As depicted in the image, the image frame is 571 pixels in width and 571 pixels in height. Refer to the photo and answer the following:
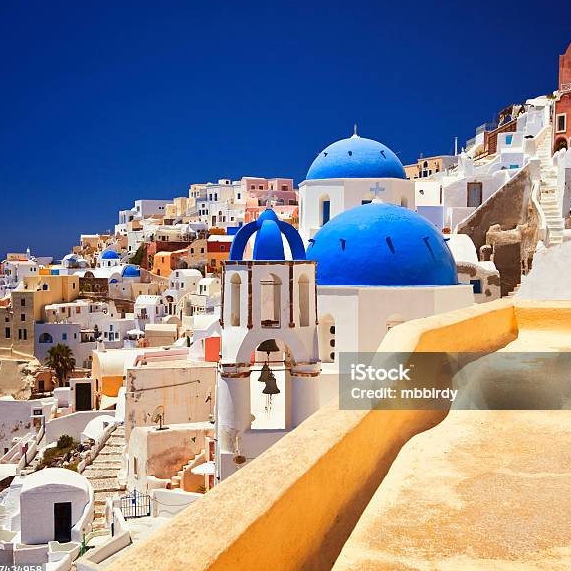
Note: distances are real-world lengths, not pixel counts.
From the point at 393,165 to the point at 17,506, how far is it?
38.2ft

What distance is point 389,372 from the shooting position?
344 cm

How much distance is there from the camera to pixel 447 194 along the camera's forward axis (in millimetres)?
24499

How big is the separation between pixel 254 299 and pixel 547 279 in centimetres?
461

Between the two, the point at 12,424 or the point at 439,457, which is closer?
the point at 439,457

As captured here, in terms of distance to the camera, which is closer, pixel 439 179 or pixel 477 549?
pixel 477 549

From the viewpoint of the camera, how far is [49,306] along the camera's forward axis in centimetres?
3559

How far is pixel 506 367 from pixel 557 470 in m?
1.65

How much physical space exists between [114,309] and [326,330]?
26188 mm

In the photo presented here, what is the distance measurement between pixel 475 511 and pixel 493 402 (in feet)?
4.86

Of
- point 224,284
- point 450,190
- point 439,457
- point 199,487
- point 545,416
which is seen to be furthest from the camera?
point 450,190

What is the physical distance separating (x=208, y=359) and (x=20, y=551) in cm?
789

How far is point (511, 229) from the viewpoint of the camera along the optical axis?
71.1 ft

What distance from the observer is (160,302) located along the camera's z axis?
37437mm

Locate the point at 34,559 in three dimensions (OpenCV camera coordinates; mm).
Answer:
(-4629, 5050, 13340)

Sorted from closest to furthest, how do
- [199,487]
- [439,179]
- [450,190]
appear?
[199,487]
[450,190]
[439,179]

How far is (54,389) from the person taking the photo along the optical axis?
104ft

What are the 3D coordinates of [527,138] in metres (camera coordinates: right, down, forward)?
(9.17, -5.55, 27.30)

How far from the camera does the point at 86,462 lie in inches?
767

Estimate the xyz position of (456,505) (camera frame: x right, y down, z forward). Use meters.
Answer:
(0.57, 0.74, 2.42)

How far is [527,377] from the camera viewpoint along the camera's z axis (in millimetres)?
4100

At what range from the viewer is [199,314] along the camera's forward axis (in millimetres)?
32725

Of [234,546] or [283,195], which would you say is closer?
[234,546]
